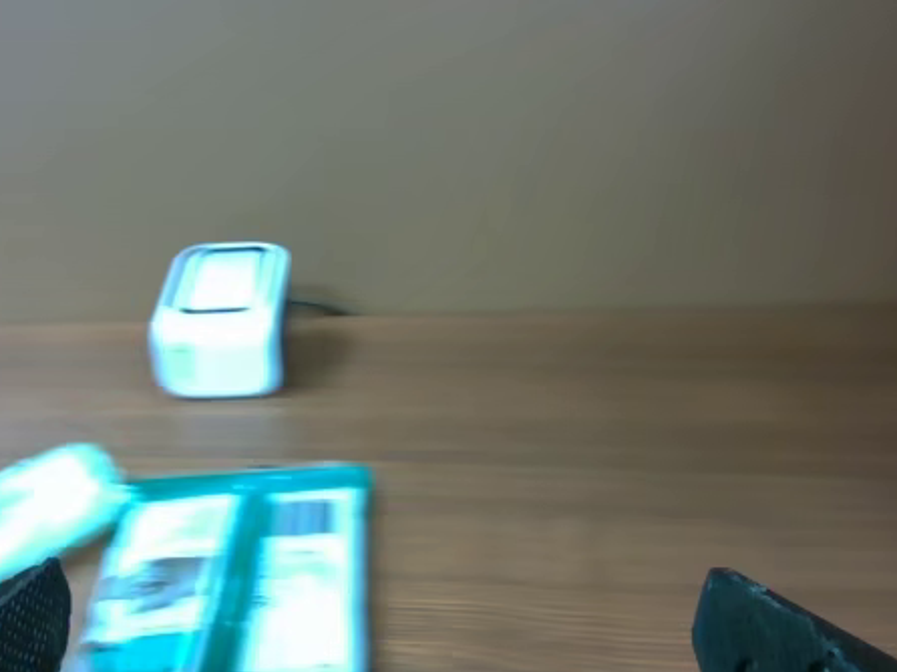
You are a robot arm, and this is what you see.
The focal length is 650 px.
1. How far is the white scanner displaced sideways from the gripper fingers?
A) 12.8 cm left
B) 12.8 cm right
A) 12.8 cm left
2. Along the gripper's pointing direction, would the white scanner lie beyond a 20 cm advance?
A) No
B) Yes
B) Yes
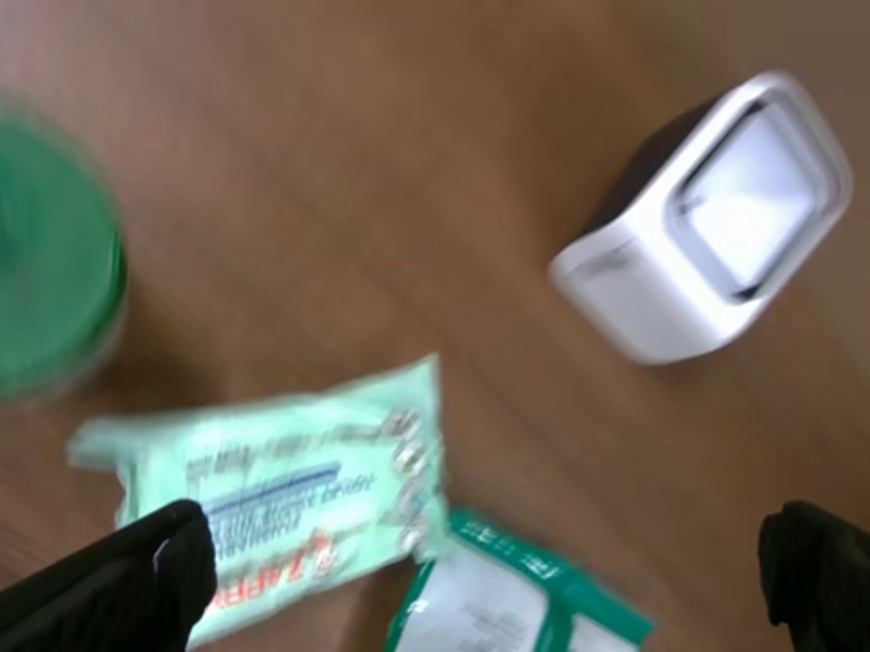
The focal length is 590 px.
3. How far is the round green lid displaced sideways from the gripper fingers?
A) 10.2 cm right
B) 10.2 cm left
B) 10.2 cm left
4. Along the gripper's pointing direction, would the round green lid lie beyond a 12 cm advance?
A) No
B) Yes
A) No
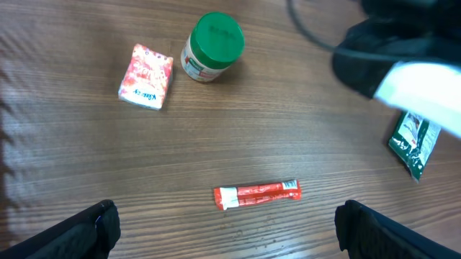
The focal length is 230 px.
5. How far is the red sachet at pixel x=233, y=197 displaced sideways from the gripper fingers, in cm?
0.4 cm right
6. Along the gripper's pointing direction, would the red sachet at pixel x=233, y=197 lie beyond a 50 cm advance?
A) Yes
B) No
B) No
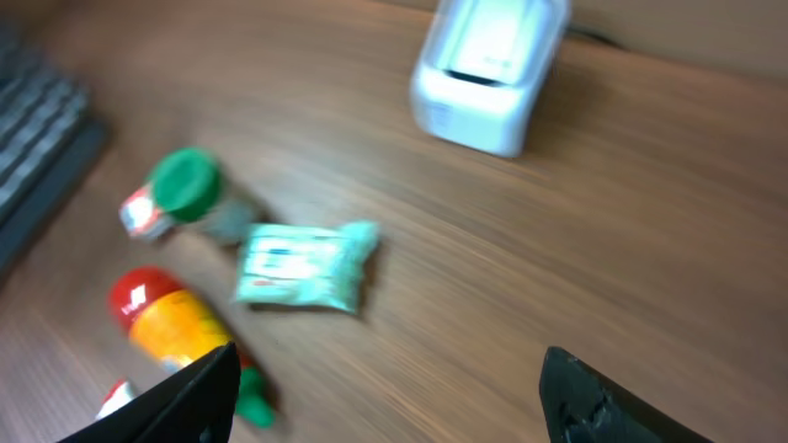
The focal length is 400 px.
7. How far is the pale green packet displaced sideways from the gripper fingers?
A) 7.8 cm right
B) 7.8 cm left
B) 7.8 cm left
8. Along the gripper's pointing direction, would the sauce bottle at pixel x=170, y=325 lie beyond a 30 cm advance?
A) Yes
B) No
B) No
